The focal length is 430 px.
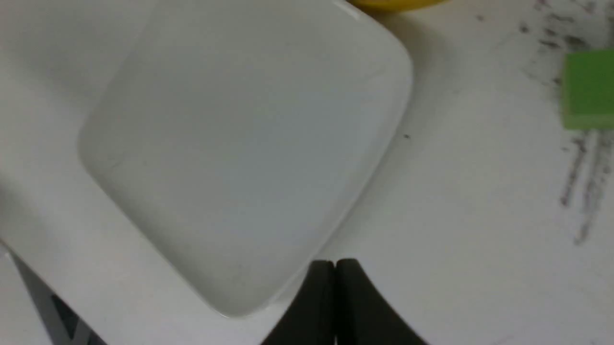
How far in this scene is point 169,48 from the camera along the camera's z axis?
389mm

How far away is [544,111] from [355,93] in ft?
0.400

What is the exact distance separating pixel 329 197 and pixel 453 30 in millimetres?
142

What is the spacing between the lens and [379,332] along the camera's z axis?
7.9cm

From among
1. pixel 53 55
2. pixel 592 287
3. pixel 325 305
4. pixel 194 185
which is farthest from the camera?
pixel 53 55

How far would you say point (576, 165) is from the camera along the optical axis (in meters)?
0.259

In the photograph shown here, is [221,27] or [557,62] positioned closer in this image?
[557,62]

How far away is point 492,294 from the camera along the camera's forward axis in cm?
26.9

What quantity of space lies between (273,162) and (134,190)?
143 mm

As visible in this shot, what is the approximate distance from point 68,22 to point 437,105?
39.2cm

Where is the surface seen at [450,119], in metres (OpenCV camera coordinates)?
(0.089, -0.041, 0.291)

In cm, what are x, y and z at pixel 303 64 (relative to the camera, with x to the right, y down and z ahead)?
(-0.9, -8.8, 33.1)

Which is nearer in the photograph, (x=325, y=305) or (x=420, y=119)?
(x=325, y=305)

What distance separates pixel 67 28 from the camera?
45.3cm

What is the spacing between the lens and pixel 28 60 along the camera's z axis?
0.474m

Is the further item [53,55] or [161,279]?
[53,55]

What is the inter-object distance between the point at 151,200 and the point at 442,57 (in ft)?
0.866

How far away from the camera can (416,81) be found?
11.92 inches

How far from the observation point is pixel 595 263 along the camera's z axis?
0.818 ft

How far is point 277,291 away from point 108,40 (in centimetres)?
30.1

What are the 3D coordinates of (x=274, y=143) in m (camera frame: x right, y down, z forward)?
(-0.032, -0.029, 0.335)

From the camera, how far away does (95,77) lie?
42.7cm

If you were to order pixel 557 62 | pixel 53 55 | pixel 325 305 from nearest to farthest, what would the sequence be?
pixel 325 305 → pixel 557 62 → pixel 53 55
